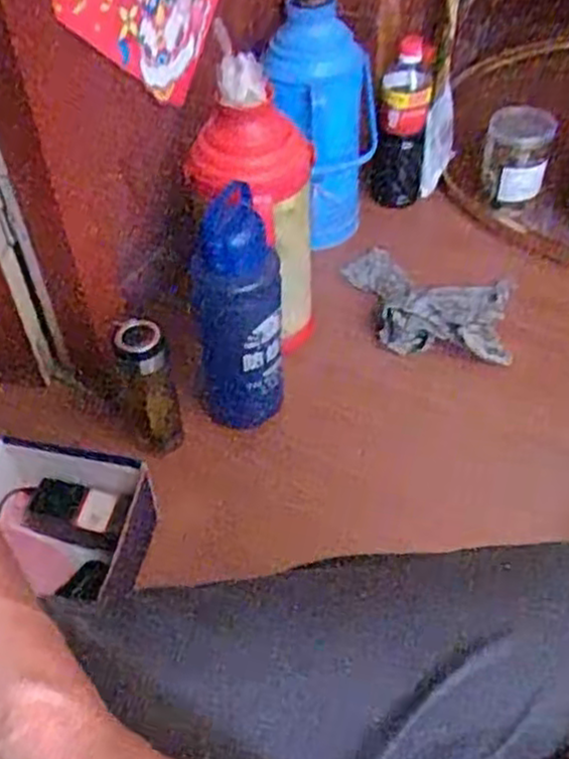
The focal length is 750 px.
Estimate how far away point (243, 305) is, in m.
0.855
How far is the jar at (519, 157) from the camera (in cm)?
119.0
